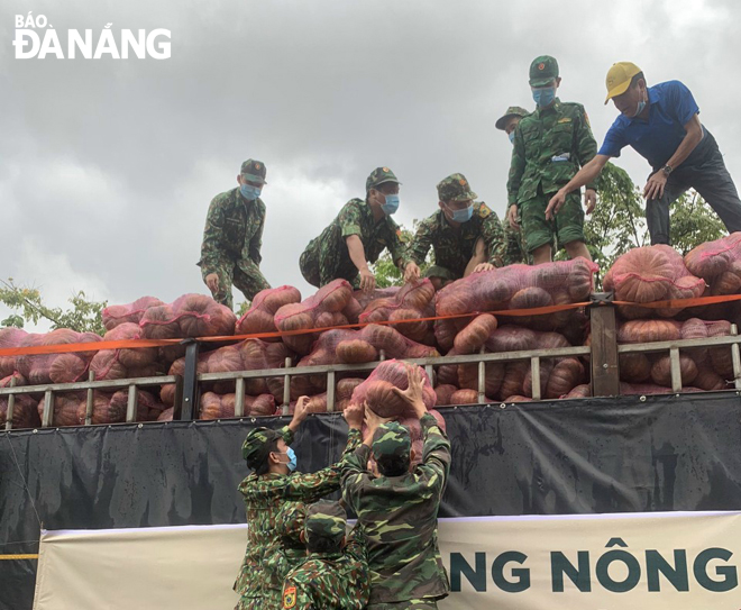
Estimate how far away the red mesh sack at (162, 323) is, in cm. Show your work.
Edge pixels: (139, 322), (178, 322)
Real size ≈ 26.4 cm
Apparent size = 178 - 139 = 39 px
Focal length ≈ 840 px
Depth = focal length * real size / apparent size = 840 * 26.4 / 39 = 568.6 cm
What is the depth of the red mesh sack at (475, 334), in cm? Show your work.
Edge pixels: (489, 313), (459, 354)
Real size ≈ 29.1 cm
Apparent size = sqrt((489 - 459)^2 + (354 - 313)^2) = 51 px
Depth = focal length * real size / apparent size = 840 * 29.1 / 51 = 479.3 cm
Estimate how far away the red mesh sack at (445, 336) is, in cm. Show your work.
Edge pixels: (444, 319), (444, 354)
Real size ≈ 21.0 cm
Apparent size = 354 - 319 = 35 px
Depth = focal length * real size / apparent size = 840 * 21.0 / 35 = 504.0 cm
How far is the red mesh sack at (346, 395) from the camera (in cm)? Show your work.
Edge pixels: (357, 377), (336, 411)
Real size ≈ 23.9 cm
Apparent size = sqrt((357 - 336)^2 + (411 - 377)^2) = 40 px
Depth = focal length * real size / apparent size = 840 * 23.9 / 40 = 501.9 cm
